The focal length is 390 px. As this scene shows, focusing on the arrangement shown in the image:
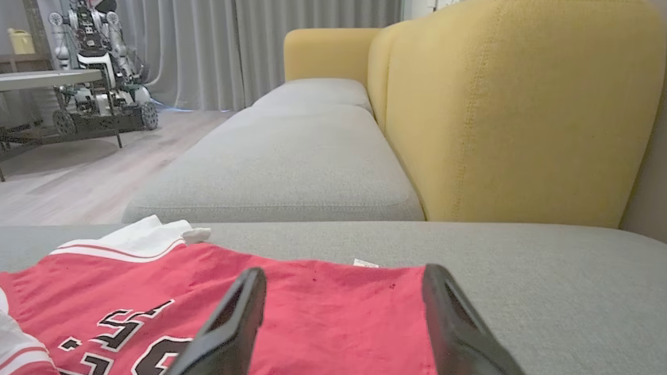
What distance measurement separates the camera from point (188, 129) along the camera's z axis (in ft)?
9.77

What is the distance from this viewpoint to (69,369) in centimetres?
25.5

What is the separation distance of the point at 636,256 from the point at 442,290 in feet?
1.51

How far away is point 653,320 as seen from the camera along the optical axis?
310 millimetres

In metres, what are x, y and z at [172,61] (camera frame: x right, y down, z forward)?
(-1.439, -1.115, 3.714)

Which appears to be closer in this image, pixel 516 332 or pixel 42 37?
pixel 516 332

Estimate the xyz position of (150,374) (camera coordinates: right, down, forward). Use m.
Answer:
(-0.124, 0.126, 0.250)

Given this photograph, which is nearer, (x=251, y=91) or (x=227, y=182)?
(x=227, y=182)

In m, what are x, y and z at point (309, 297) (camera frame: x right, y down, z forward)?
(-0.020, 0.091, 0.316)

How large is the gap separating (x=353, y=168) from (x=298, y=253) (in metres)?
0.41

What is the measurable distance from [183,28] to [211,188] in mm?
3390

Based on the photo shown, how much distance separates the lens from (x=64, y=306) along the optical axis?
0.32 metres

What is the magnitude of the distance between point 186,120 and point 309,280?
3.32 meters

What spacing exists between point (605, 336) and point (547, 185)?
0.36 meters

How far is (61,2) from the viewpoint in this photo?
10.917 ft

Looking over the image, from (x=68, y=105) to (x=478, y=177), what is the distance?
3021 mm

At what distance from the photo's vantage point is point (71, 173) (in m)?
1.98

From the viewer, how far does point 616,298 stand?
1.114 feet

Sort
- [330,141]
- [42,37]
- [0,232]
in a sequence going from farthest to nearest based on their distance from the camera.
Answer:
[42,37] → [330,141] → [0,232]

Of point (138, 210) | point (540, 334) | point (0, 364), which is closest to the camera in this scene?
point (0, 364)

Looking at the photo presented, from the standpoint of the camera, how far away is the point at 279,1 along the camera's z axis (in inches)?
139.46

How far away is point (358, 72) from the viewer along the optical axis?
2.81 meters

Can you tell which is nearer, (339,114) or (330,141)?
(330,141)
